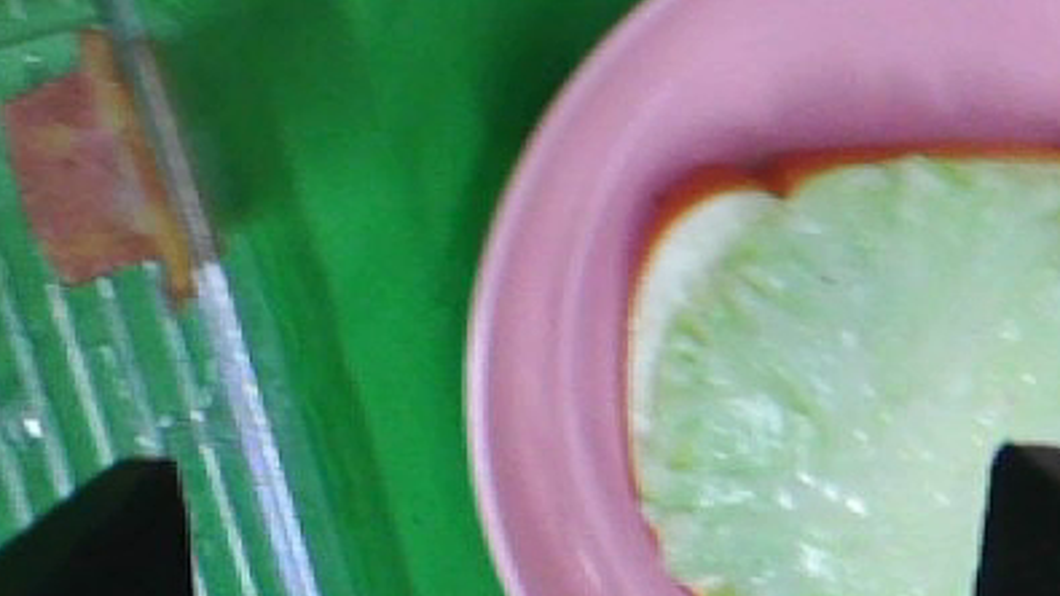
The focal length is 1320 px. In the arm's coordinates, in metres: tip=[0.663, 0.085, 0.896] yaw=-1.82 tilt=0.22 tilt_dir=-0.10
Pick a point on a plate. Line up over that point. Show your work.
Plate: at (999, 1)
Where the gripper would land: (589, 244)
Offset right in the picture: about 0.080 m
Offset up in the picture: about 0.051 m
Picture right, in the arm's axes = (cos(yaw), sin(yaw)) = (cos(-1.82), sin(-1.82)) = (-0.247, -0.969)
Picture up, in the arm's axes = (-sin(yaw), cos(yaw)) = (0.969, -0.247)
Move = offset right * picture right + offset up * picture up = 0.080 * (-0.247, -0.969) + 0.051 * (0.969, -0.247) = (0.030, -0.090) m
New position = tip + move = (0.663, 0.085) + (0.030, -0.090) = (0.693, -0.005) m
Length of the move = sqrt(0.030^2 + (-0.090)^2) = 0.095 m
Lined up already (within 0.02 m)? 0.095 >= 0.02, so no
